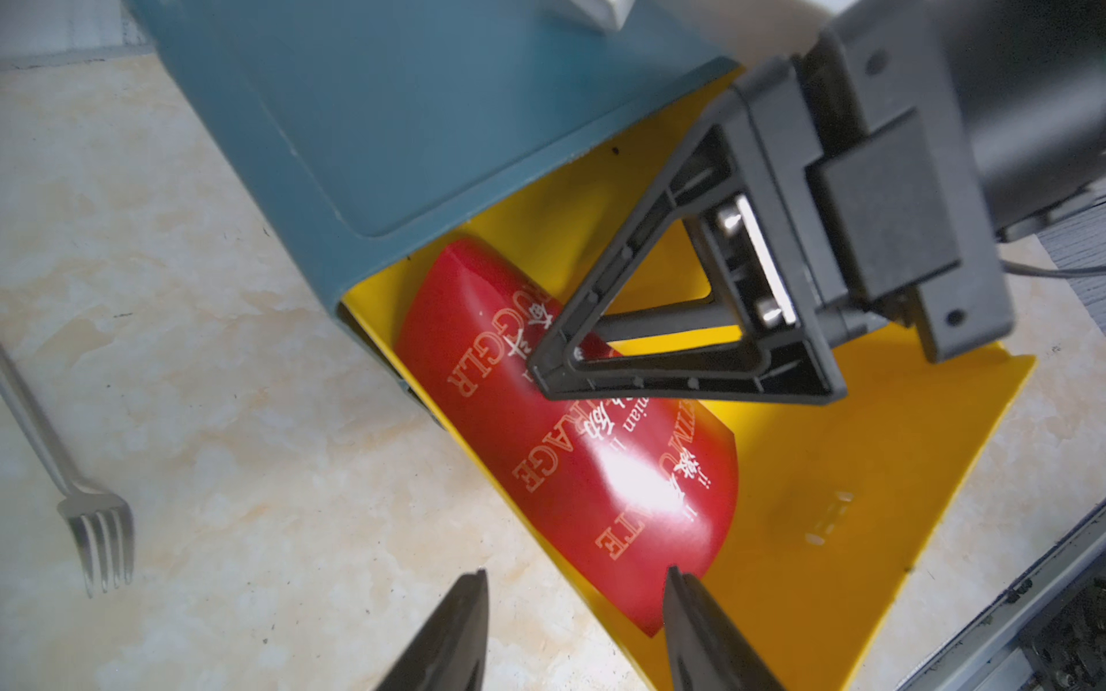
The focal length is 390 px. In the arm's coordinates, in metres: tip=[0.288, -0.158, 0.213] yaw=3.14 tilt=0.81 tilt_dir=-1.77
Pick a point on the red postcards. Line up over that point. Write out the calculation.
Red postcards: at (538, 467)
Spot straight below the gripper: (511, 529)
Gap right in the picture: about -0.003 m
Gap up in the picture: about 0.029 m
Picture right, in the arm's axes = (cos(yaw), sin(yaw)) = (cos(3.14), sin(3.14)) = (-1.000, 0.002)
Picture up, in the arm's axes = (-sin(yaw), cos(yaw)) = (-0.002, -1.000)
Move = gap right * picture right + gap up * picture up = -0.003 * (-1.000, 0.002) + 0.029 * (-0.002, -1.000) = (0.003, -0.029) m
Target = tip + move = (0.288, -0.158) + (0.003, -0.029) = (0.291, -0.187) m
Distance to move = sqrt(0.003^2 + (-0.029)^2) = 0.029 m
Lined up before moving (within 0.02 m)? 0.029 >= 0.02, so no
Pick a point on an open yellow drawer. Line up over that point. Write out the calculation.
Open yellow drawer: at (897, 478)
Spot straight below the gripper: (511, 529)
Gap right in the picture: about 0.133 m
Gap up in the picture: about 0.025 m
Picture right, in the arm's axes = (cos(yaw), sin(yaw)) = (cos(3.14), sin(3.14)) = (-1.000, 0.002)
Picture up, in the arm's axes = (-sin(yaw), cos(yaw)) = (-0.002, -1.000)
Move = gap right * picture right + gap up * picture up = 0.133 * (-1.000, 0.002) + 0.025 * (-0.002, -1.000) = (-0.133, -0.025) m
Target = tip + move = (0.288, -0.158) + (-0.133, -0.025) = (0.155, -0.183) m
Distance to move = sqrt((-0.133)^2 + (-0.025)^2) = 0.135 m
Lined up before moving (within 0.02 m)? 0.135 >= 0.02, so no
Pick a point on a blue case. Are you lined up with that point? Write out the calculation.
Blue case: at (448, 120)
Spot straight below the gripper: (511, 529)
Gap right in the picture: about -0.036 m
Gap up in the picture: about 0.111 m
Picture right, in the arm's axes = (cos(yaw), sin(yaw)) = (cos(3.14), sin(3.14)) = (-1.000, 0.002)
Picture up, in the arm's axes = (-sin(yaw), cos(yaw)) = (-0.002, -1.000)
Move = gap right * picture right + gap up * picture up = -0.036 * (-1.000, 0.002) + 0.111 * (-0.002, -1.000) = (0.036, -0.111) m
Target = tip + move = (0.288, -0.158) + (0.036, -0.111) = (0.324, -0.269) m
Distance to move = sqrt(0.036^2 + (-0.111)^2) = 0.117 m
Lined up (within 0.02 m)? 0.117 >= 0.02, so no
